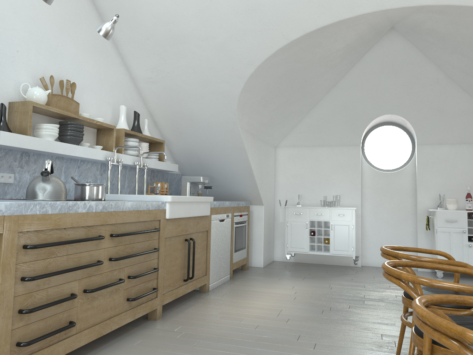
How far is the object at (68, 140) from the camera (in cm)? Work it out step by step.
Edges: (57, 137), (81, 141)
Physical size ≈ 21.4 cm
Size in pixels = √((81 − 57)² + (141 − 137)²) = 24 px
Focal length ≈ 410 px
Depth = focal length × physical size / size in pixels = 410 × 21.4 / 24 = 365.6 cm
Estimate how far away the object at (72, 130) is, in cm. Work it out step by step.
Edges: (59, 130), (83, 130)
Physical size ≈ 21.6 cm
Size in pixels = 83 − 59 = 24 px
Depth = focal length × physical size / size in pixels = 410 × 21.6 / 24 = 369.0 cm
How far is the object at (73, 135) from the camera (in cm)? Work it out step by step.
Edges: (58, 133), (83, 136)
Physical size ≈ 21.5 cm
Size in pixels = √((83 − 58)² + (136 − 133)²) = 25 px
Depth = focal length × physical size / size in pixels = 410 × 21.5 / 25 = 352.6 cm
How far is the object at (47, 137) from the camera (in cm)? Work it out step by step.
Edges: (33, 133), (57, 137)
Physical size ≈ 19.1 cm
Size in pixels = √((57 − 33)² + (137 − 133)²) = 24 px
Depth = focal length × physical size / size in pixels = 410 × 19.1 / 24 = 326.3 cm
